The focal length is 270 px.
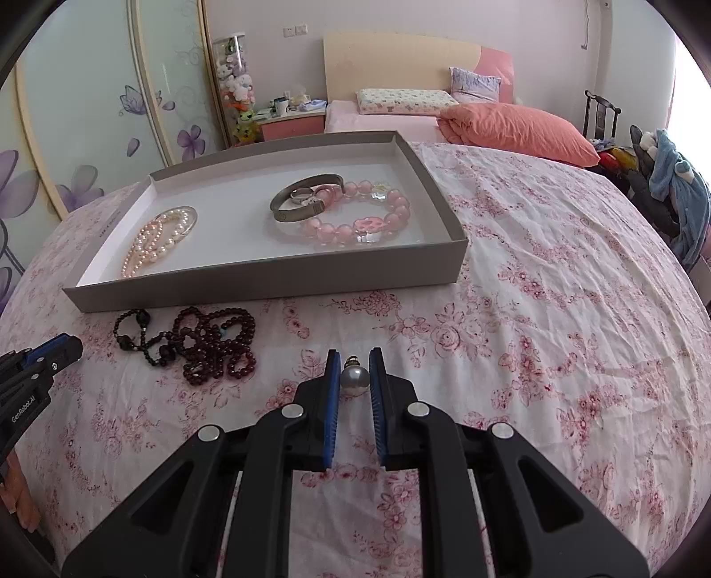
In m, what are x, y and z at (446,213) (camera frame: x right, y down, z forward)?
(0.059, -0.049, 0.166)

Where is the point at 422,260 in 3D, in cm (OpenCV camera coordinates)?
(3.6, -1.5, 14.4)

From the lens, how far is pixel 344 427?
0.368 feet

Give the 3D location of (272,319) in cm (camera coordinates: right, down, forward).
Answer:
(-4.8, 1.8, 15.2)

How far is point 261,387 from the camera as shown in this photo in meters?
0.126

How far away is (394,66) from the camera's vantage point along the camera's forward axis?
57.92 inches

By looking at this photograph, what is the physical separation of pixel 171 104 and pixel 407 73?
1599mm

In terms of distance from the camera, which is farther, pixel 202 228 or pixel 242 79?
pixel 242 79

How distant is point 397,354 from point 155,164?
5.314 feet

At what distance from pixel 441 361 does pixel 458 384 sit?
1.5 centimetres

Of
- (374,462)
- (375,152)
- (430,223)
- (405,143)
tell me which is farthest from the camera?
(375,152)

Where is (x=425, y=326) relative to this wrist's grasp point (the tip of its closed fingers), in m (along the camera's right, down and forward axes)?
(0.038, -0.016, 0.017)

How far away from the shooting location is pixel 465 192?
24.0 cm

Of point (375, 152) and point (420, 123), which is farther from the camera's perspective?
point (420, 123)

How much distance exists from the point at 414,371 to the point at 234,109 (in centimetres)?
219.0

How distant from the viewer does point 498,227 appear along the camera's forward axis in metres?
0.200

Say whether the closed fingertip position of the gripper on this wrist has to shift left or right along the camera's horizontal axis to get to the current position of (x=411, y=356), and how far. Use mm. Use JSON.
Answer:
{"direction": "right", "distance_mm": 27}

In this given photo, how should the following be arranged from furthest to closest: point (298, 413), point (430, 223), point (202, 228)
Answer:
point (202, 228)
point (430, 223)
point (298, 413)

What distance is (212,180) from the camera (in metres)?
0.282

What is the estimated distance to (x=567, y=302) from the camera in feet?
0.488

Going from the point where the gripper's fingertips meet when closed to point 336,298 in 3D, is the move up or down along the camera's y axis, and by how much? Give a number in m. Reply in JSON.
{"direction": "up", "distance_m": 0.031}

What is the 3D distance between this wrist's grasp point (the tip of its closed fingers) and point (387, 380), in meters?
0.038

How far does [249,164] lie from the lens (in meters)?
0.281

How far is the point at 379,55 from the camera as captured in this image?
1410 mm

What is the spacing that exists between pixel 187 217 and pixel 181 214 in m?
0.011

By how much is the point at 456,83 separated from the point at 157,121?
1.951m

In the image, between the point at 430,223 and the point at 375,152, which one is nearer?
the point at 430,223
